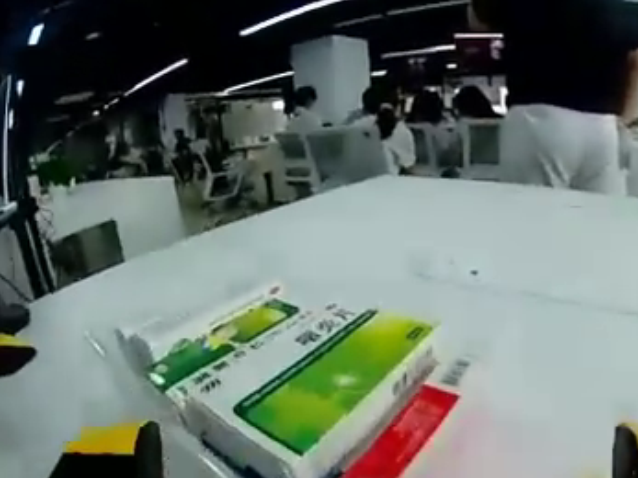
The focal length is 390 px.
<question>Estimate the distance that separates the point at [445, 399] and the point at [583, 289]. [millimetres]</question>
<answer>269</answer>
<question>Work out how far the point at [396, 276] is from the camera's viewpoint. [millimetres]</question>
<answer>433</answer>
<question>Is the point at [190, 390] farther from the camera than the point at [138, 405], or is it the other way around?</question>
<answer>point at [138, 405]</answer>
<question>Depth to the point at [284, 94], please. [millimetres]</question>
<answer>4979</answer>
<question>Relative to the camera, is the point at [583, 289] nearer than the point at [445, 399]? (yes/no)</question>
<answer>No</answer>
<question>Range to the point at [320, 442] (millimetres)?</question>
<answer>138</answer>
